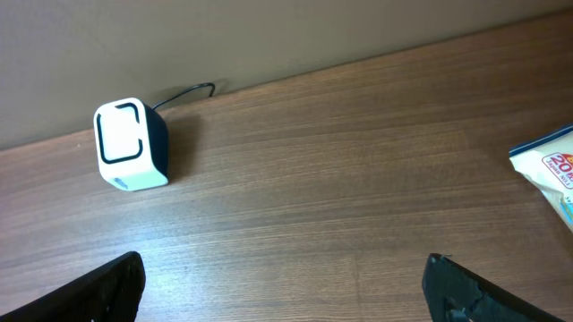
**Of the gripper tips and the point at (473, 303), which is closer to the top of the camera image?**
The gripper tips

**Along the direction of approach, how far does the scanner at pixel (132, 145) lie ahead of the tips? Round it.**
32cm

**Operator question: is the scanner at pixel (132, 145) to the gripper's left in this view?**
Yes

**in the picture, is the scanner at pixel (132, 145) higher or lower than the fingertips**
Higher

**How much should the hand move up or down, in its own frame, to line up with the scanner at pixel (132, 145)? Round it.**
8cm down

